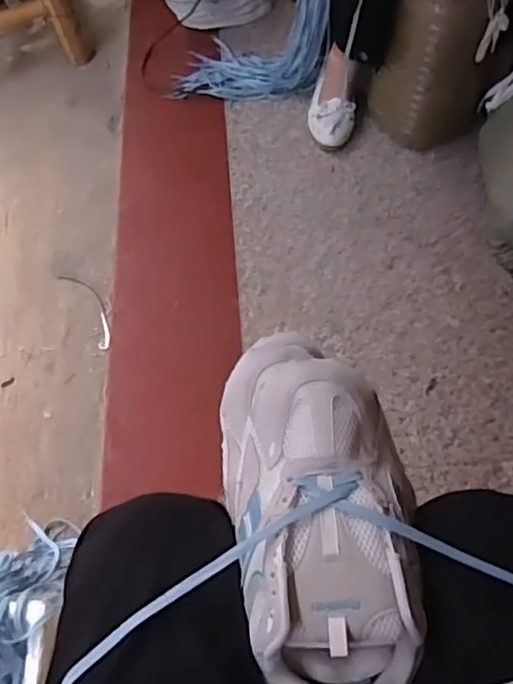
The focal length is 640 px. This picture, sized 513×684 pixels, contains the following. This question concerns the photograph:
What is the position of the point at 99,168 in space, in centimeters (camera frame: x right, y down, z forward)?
(-30.7, -33.8, 125.0)

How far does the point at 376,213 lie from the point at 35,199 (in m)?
0.654

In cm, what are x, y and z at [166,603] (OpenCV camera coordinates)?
(-5.6, 16.4, 39.9)

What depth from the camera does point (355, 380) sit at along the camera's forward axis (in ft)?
1.519

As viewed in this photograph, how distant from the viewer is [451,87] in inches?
46.31

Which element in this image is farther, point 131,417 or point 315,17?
point 315,17

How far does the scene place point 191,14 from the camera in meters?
1.422

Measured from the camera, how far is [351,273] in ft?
3.635

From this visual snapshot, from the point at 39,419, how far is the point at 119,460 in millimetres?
160

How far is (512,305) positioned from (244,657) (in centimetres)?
84.1

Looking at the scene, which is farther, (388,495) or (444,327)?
(444,327)

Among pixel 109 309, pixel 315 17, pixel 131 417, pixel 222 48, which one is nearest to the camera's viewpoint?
pixel 131 417

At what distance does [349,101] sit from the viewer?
1.265 metres

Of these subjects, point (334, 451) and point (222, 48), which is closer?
point (334, 451)

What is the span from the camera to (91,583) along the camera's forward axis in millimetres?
444

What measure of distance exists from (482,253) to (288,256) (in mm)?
345

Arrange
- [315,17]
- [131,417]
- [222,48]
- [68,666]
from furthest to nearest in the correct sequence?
[222,48], [315,17], [131,417], [68,666]

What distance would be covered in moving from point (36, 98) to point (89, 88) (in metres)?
0.122

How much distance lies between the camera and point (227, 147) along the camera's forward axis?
127.8cm

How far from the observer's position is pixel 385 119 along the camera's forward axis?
4.165 ft

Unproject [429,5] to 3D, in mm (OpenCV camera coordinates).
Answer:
(290, -563, 1071)

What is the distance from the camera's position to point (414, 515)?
0.470 m

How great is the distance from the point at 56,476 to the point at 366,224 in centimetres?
68.4
